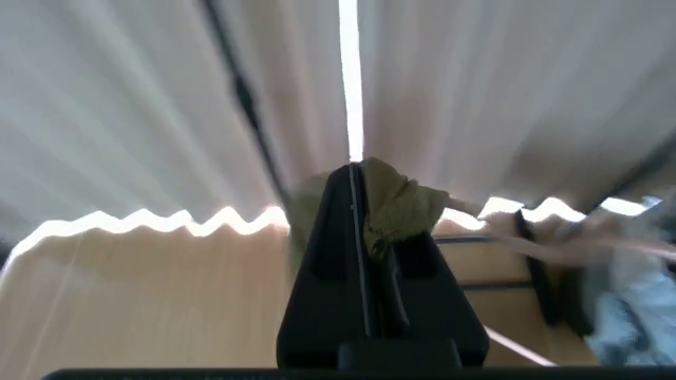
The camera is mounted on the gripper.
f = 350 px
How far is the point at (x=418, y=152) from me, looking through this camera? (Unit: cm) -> 92.5
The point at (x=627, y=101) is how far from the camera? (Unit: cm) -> 74.4
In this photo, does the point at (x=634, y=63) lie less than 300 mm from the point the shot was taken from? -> Nope.
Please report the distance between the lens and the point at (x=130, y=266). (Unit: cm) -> 130.1
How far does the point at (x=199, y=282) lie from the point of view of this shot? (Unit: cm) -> 123.8
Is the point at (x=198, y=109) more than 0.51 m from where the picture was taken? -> Yep.
